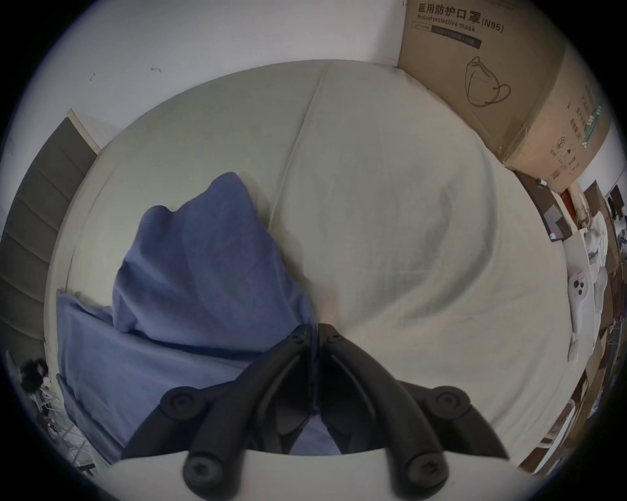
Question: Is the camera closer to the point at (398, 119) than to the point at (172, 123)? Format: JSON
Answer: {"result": true}

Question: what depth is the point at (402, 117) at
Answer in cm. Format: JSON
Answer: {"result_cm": 23.0}

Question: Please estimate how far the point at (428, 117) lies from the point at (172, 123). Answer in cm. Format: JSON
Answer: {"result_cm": 54.7}

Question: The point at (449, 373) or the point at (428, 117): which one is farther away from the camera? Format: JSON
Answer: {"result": "point at (428, 117)"}

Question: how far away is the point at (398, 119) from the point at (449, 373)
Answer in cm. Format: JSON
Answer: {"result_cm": 33.6}

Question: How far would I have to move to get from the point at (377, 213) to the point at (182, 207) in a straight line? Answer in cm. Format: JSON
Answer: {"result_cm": 19.6}

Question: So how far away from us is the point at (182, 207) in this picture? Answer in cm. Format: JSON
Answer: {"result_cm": 16.0}

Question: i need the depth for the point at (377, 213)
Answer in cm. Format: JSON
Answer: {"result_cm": 15.9}

